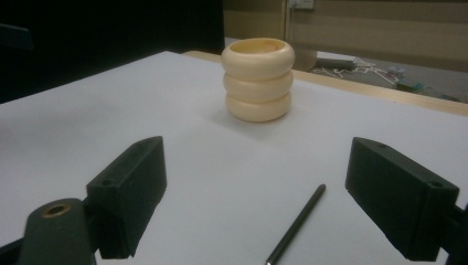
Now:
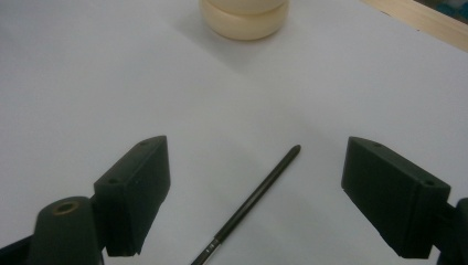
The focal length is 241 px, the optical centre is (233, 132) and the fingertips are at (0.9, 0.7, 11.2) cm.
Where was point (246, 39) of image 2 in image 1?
[263, 120]
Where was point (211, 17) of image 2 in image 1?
[234, 107]
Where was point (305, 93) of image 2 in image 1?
[319, 149]
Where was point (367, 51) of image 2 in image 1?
[360, 118]
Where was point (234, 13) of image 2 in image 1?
[251, 102]
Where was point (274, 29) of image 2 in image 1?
[284, 111]
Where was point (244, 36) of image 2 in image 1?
[261, 118]
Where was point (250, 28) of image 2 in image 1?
[264, 111]
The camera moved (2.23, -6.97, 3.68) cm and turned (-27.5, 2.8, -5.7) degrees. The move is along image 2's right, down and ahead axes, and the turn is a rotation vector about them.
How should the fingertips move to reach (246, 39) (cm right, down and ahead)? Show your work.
Same point in image 1: (263, 120)
Lens distortion: small
With the camera's turn undone = (263, 120) rotated by (27.5, -2.8, 5.7) degrees = (262, -5)
Shift in y = -5 - 39 = -44 px
Pixels from centre = -5 - 132 = -137 px
Depth = (focal length * move down - pixels from centre * move ahead) / shift = (241 * (-6.97) - (-137) * 3.68) / (-44) = (-1679.77 - (-504.16)) / (-44) = -1175.61 / (-44) = 26.7 cm
Right of the camera = (x - centre x) * depth / focal length = (246 - 233) * 26.7 / 241 = 1.4 cm
Down from the camera = (y - centre y) * depth / focal length = (39 - 132) * 26.7 / 241 = -10.3 cm
Offset = (right, down, depth) - fingertips = (1.4, -10.3, 26.7) - (0.9, 0.7, 11.2) = (0.5, -11.0, 15.5) cm
Would the fingertips close on that exact spot? no
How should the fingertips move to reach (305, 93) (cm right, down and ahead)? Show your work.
Same point in image 1: (319, 149)
Lens distortion: small
With the camera's turn undone = (319, 149) rotated by (27.5, -2.8, 5.7) degrees = (316, 37)
Shift in y = 37 - 93 = -56 px
Pixels from centre = 37 - 132 = -95 px
Depth = (focal length * move down - pixels from centre * move ahead) / shift = (241 * (-6.97) - (-95) * 3.68) / (-56) = (-1679.77 - (-349.6)) / (-56) = -1330.17 / (-56) = 23.8 cm
Right of the camera = (x - centre x) * depth / focal length = (305 - 233) * 23.8 / 241 = 7.1 cm
Down from the camera = (y - centre y) * depth / focal length = (93 - 132) * 23.8 / 241 = -3.9 cm
Offset = (right, down, depth) - fingertips = (7.1, -3.9, 23.8) - (0.9, 0.7, 11.2) = (6.2, -4.6, 12.6) cm
Would the fingertips close on that exact spot? no
